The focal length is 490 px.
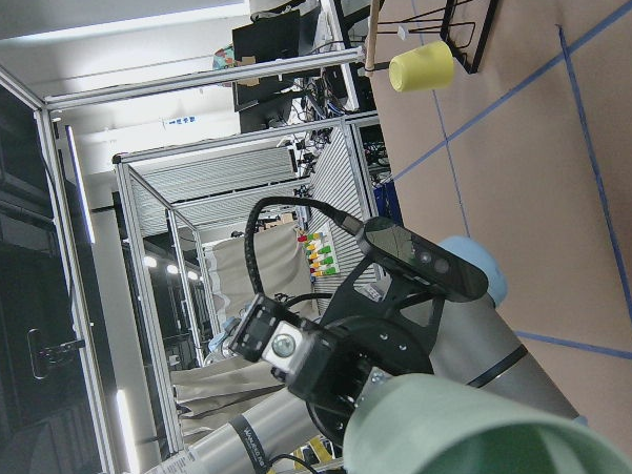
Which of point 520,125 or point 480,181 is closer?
point 520,125

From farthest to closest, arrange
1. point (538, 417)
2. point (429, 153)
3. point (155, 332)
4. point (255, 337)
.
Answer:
point (155, 332)
point (429, 153)
point (255, 337)
point (538, 417)

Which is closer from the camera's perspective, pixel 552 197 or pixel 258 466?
pixel 258 466

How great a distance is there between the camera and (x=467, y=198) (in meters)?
0.983

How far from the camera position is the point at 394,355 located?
28.9cm

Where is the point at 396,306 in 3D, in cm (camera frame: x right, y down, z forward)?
(5.3, 4.5, 31.8)

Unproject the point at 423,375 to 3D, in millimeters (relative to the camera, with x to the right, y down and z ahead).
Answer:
(45, 58, 203)

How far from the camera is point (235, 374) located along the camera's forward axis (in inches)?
76.67

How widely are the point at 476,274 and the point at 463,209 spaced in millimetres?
725

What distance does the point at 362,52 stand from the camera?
4.573ft

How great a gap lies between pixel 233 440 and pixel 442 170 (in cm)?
77.7

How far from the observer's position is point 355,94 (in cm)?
203.4

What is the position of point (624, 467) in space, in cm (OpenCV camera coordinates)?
(9.5, 7.1, 15.0)

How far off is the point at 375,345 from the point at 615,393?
55.3 cm

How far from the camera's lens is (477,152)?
2.961 ft

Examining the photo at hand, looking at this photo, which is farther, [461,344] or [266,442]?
[266,442]

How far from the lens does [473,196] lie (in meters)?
0.951

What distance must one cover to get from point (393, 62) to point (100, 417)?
3.919ft

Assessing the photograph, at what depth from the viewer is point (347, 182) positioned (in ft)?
7.074

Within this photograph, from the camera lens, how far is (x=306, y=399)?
0.227m

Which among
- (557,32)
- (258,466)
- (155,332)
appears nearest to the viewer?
(258,466)

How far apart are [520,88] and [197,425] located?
168.9cm

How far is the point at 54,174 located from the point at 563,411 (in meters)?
1.354
